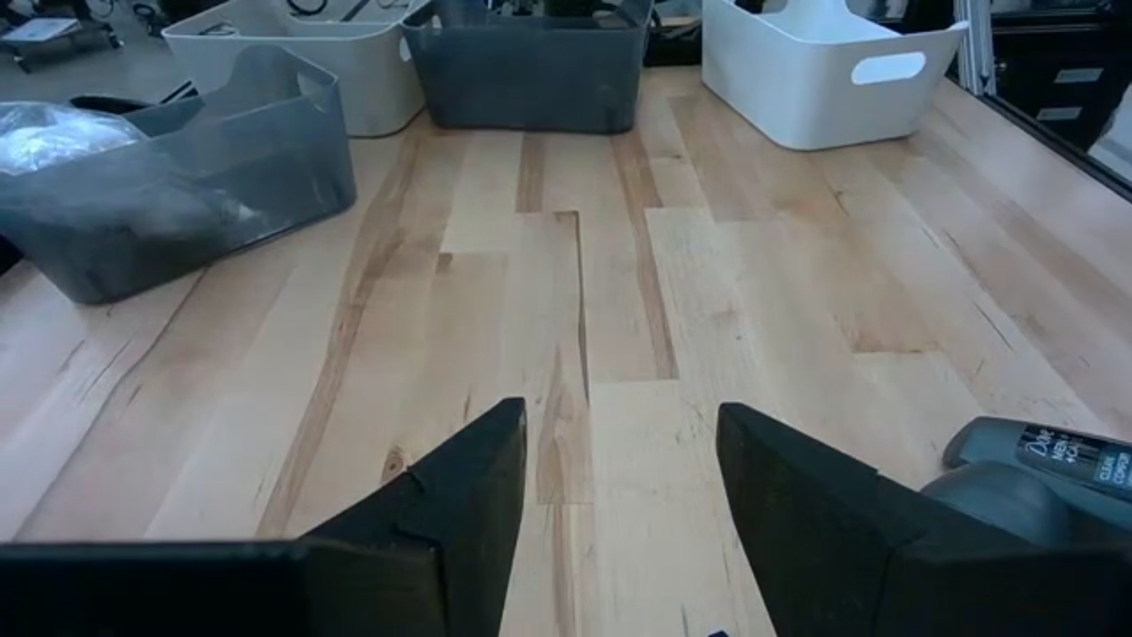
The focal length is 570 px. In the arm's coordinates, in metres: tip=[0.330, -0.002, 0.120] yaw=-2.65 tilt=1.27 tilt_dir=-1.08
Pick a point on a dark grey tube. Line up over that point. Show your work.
Dark grey tube: pixel (1039, 491)
Going straight down, the gripper lands: below the picture
Gap right in the picture ≈ 0.137 m
Gap up in the picture ≈ 0.036 m
Picture right, in the arm's axes = (cos(yaw), sin(yaw)) = (cos(-2.65), sin(-2.65)) = (-0.882, -0.472)
Picture up, in the arm's axes = (-sin(yaw), cos(yaw)) = (0.472, -0.882)
Move = gap right · picture right + gap up · picture up = 0.137 · (-0.882, -0.472) + 0.036 · (0.472, -0.882) = (-0.104, -0.096) m
Target = tip + move = (0.330, -0.002) + (-0.104, -0.096) = (0.226, -0.098) m
Distance to move = √((-0.104)² + (-0.096)²) = 0.142 m
Lined up before the move (within 0.02 m)? 0.142 ≥ 0.02, so no
